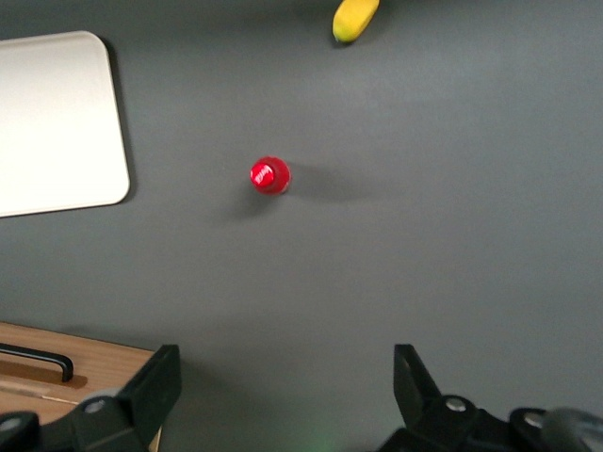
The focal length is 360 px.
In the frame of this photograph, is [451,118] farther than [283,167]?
Yes

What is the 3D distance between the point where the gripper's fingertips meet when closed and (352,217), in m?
0.45

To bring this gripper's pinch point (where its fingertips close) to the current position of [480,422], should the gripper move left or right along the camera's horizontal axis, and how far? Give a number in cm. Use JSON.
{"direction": "right", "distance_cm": 5.4}

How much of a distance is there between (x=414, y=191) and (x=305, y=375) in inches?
14.01

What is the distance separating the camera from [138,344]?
1.998 ft

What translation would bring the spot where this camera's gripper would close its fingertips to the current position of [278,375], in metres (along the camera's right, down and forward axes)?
(-0.037, 0.200, 0.460)

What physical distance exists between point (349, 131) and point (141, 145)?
0.33m

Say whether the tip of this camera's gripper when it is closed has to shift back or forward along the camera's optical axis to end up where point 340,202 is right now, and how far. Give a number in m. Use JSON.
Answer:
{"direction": "forward", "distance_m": 0.429}

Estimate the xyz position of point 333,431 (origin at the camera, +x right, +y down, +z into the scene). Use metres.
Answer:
(0.047, 0.356, 0.625)

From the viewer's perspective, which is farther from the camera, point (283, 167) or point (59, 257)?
point (59, 257)

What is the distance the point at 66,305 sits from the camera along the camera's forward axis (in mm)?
602

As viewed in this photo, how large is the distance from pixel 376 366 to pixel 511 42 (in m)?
0.56

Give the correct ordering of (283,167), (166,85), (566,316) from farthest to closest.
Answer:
(566,316), (166,85), (283,167)

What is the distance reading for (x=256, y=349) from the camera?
0.61 meters

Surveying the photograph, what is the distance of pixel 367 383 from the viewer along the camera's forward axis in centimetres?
61.5

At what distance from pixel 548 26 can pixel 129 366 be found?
83.3 centimetres

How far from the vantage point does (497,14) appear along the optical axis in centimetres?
54.8

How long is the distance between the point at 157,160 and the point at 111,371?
1.091ft

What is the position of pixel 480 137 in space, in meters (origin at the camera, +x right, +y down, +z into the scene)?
(0.275, -0.142, 0.570)

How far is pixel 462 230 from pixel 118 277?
1.868ft

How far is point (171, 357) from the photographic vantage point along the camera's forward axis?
0.14 meters

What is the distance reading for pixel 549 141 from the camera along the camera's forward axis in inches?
22.39

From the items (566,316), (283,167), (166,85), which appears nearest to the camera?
(283,167)

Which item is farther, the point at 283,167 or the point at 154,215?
the point at 154,215

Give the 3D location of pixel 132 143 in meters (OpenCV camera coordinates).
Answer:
(-0.275, -0.132, 0.573)

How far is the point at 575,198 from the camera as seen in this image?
0.58 m

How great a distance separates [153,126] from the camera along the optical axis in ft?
1.87
